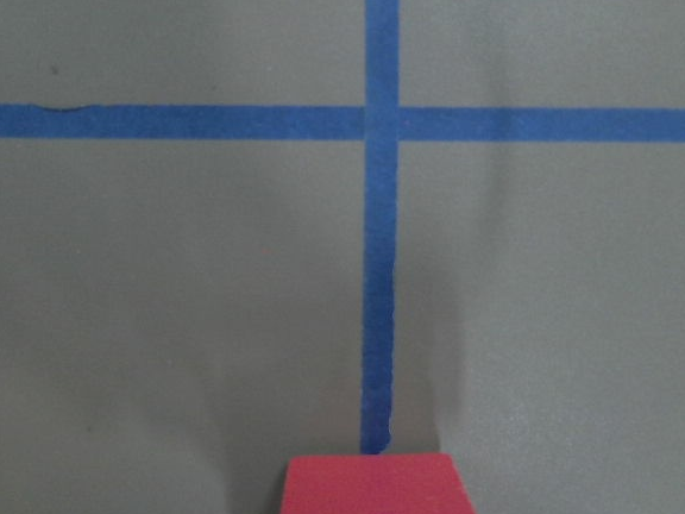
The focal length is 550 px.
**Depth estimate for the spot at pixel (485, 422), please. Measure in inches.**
The spot at pixel (485, 422) sits about 7.1 inches away.

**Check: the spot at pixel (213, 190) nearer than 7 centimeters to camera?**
no

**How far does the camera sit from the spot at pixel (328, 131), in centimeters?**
Around 16.8 centimeters.

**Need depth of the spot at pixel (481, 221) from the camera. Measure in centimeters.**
Maybe 17.3 centimeters.

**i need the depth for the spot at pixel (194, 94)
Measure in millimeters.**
The camera is 167 millimeters from the spot at pixel (194, 94).

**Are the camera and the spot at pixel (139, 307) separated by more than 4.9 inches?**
yes

